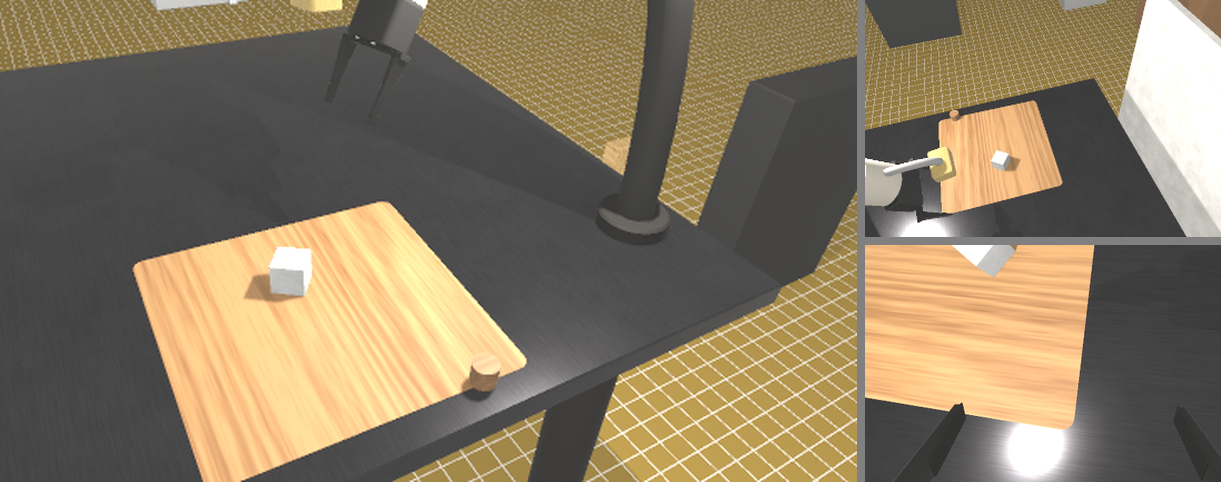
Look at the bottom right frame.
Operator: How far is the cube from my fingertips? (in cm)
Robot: 18.0 cm.
